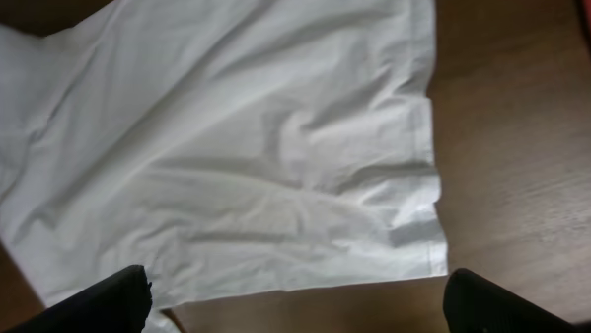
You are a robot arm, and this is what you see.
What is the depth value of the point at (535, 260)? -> ~0.350 m
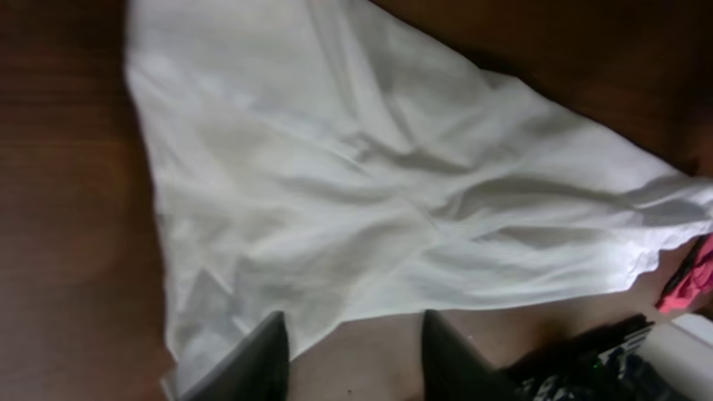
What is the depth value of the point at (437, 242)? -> ~0.280 m
